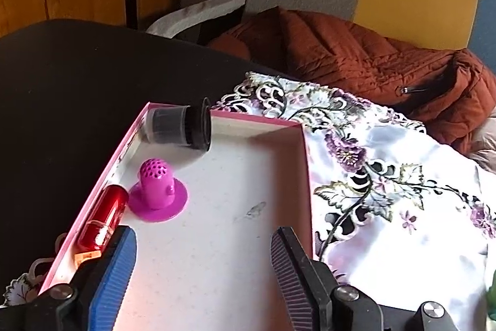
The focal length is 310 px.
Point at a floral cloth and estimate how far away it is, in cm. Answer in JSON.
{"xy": [412, 224], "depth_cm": 27.2}
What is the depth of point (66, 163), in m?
0.330
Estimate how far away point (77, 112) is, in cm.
40.7
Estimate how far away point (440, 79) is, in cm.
55.5
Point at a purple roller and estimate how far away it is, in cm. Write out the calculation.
Location: (159, 197)
Opposite edges: (147, 221), (170, 167)
Apparent size = sqrt((170 - 147)^2 + (221 - 167)^2) = 59 px
Real size ≈ 5.5 cm
Distance from the camera = focal length * real size / apparent size = 310 * 5.5 / 59 = 28.9 cm
